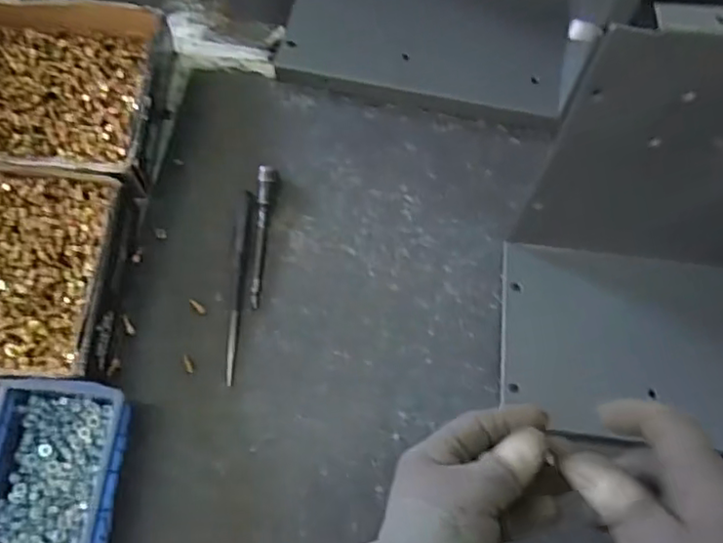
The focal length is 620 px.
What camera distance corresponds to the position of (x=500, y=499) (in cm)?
34.3

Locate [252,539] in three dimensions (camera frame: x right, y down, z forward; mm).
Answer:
(-85, 208, 487)

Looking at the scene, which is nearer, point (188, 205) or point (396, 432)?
point (396, 432)

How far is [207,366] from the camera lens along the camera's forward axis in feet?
1.731

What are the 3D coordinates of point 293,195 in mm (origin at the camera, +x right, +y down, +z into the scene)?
(-64, -71, 584)

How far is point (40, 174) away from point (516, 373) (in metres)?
0.438

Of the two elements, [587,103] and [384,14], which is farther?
[384,14]

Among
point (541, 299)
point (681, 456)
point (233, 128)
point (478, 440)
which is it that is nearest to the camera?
point (681, 456)

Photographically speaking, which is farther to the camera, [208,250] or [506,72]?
[506,72]

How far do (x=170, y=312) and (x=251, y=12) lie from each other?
32.9 cm

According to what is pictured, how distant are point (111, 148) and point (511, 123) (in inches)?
15.17

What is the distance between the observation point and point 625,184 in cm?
48.5

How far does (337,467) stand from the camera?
0.501 m

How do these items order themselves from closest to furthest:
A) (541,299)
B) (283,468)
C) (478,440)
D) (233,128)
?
(478,440) < (283,468) < (541,299) < (233,128)

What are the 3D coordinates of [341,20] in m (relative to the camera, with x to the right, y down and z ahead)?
(-0.021, -0.258, 0.641)

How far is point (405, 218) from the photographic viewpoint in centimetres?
57.8

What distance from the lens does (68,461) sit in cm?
49.2

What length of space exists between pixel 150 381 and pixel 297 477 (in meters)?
0.145

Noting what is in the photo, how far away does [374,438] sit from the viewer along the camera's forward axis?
51.1cm

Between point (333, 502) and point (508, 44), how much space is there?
0.467m

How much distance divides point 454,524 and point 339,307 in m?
0.254

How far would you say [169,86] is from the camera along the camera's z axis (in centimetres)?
62.4

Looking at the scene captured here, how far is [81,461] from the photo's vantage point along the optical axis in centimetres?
49.0
